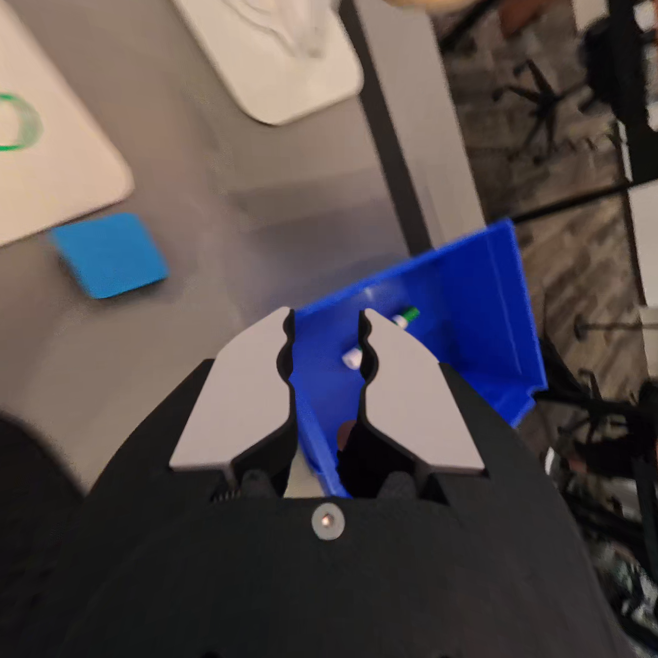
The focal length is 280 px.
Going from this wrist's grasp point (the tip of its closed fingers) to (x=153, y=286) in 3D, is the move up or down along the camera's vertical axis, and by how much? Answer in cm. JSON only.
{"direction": "up", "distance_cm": 2.6}

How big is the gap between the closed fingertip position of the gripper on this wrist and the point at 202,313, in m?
0.14

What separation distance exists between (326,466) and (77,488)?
18.3cm

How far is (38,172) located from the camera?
7.39 inches

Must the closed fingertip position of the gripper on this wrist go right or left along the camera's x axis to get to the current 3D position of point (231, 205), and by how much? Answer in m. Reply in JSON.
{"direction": "left", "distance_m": 0.089}

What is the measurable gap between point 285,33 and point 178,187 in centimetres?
19.5

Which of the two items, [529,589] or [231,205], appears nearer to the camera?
[529,589]

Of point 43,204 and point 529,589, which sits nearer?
point 529,589

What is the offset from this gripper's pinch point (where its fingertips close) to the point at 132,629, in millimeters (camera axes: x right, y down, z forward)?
(-26, 50, -106)

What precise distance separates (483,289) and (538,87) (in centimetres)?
248.2

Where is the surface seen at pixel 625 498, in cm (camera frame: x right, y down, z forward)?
(246.3, 140.6, 229.0)

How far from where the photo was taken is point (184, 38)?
23.4cm

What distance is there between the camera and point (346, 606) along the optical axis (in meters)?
0.04

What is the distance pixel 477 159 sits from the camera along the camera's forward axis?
171.9 centimetres

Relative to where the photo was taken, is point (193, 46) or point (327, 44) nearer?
point (193, 46)

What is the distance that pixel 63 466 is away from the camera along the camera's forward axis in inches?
7.63

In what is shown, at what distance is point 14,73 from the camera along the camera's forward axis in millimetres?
182

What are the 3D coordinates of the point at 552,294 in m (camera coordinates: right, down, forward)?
(1.833, -0.280, 2.263)

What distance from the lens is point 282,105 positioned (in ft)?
0.90

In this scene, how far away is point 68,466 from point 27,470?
0.02m

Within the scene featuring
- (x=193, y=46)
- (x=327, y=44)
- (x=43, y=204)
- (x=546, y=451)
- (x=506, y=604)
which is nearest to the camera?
(x=506, y=604)

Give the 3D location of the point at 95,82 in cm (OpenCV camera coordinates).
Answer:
(-17.2, -18.2, 20.4)

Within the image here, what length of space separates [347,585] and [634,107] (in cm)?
168.5

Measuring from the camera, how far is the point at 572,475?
246.7 cm

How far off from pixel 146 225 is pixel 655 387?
3126 millimetres

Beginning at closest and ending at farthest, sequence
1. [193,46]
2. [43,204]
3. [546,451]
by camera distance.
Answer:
[43,204]
[193,46]
[546,451]

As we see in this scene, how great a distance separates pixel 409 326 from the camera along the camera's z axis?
36.6 cm
